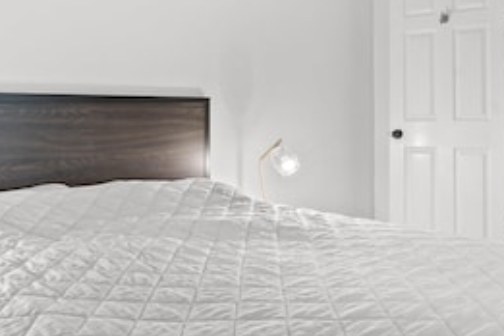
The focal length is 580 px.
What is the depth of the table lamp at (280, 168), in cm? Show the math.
Edge pixels: (297, 155), (260, 197)
Physical size ≈ 32.6 cm
Size in the image = sqrt((297 - 260)^2 + (197 - 155)^2) = 56 px
Depth = focal length * physical size / size in the image = 580 * 32.6 / 56 = 337.6 cm
